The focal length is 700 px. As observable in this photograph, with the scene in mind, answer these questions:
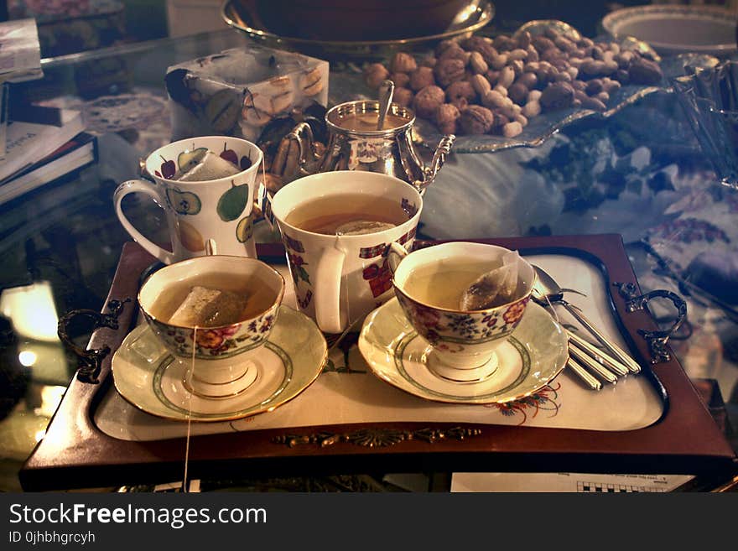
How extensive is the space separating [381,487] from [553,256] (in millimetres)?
294

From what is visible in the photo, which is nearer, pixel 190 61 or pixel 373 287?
pixel 373 287

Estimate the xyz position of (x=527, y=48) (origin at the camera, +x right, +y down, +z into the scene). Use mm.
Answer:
(202, -290, 888)

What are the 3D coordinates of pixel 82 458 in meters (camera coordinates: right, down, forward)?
(-0.18, 0.11, 0.44)

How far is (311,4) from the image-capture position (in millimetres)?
775

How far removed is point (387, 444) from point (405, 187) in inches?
8.3

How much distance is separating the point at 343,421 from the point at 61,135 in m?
0.54

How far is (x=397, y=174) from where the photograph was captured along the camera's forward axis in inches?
24.4

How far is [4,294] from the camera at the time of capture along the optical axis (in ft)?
2.18

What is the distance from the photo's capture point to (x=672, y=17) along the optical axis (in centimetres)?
111

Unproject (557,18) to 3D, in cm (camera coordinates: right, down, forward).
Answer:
(34, -47, 126)

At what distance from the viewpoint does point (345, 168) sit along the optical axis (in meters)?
0.61

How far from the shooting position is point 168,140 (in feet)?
2.76

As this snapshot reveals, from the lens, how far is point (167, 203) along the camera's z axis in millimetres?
559

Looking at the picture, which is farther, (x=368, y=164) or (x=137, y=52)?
(x=137, y=52)

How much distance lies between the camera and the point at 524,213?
0.76 metres

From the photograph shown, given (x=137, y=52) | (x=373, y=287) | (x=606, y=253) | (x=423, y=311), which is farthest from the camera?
(x=137, y=52)

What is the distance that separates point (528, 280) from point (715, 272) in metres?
0.33

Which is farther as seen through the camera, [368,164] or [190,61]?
[190,61]

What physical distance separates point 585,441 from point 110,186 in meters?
0.61

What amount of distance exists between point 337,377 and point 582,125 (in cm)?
46

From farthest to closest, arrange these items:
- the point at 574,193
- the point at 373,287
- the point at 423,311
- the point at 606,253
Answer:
the point at 574,193 > the point at 606,253 > the point at 373,287 > the point at 423,311

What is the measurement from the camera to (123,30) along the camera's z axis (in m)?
1.39
